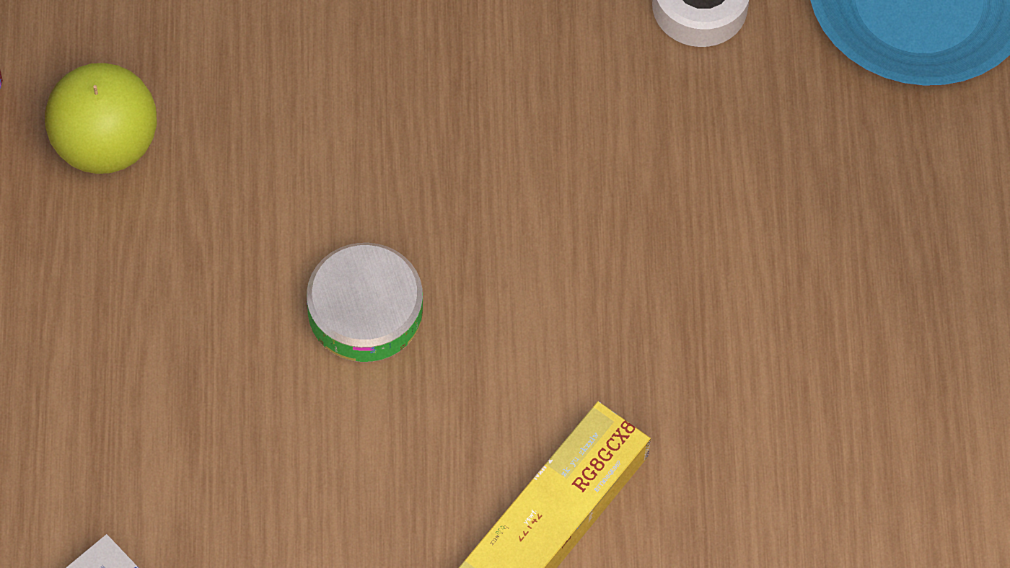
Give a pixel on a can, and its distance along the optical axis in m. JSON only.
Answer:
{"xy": [364, 302], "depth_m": 2.429}

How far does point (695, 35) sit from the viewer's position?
8.368ft

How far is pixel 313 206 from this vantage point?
98.51 inches

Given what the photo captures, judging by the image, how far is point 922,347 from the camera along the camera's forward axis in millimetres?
2462

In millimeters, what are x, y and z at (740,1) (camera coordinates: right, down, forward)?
(180, -217, 2548)

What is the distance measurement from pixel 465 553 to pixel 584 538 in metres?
0.086

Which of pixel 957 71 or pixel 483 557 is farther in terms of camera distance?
pixel 957 71

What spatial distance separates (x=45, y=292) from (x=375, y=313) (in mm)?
250

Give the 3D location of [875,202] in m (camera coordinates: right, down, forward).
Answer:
(0.280, -0.061, 2.514)

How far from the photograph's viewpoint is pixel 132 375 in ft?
7.999

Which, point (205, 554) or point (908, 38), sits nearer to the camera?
point (205, 554)

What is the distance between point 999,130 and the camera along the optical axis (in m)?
2.543

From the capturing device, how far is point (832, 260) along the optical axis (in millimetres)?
2492

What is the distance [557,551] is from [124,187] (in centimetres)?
44.6

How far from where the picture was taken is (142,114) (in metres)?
2.463

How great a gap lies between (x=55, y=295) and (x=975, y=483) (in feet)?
2.266

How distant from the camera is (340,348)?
242.9 centimetres
